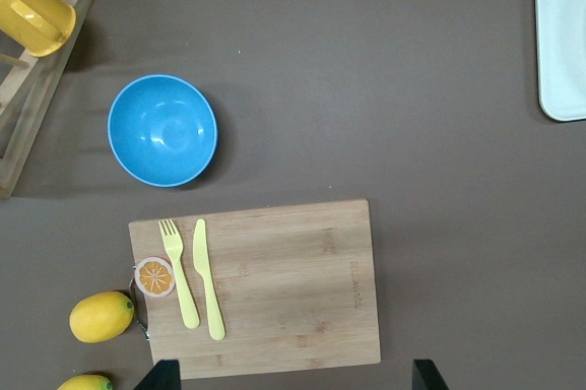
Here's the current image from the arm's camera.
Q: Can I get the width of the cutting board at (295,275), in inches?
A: about 13 in
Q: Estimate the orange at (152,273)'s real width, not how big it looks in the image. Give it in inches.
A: about 2 in
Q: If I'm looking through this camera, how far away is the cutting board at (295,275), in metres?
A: about 0.55 m
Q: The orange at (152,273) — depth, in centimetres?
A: about 54 cm
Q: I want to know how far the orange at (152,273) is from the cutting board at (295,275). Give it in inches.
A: about 8 in
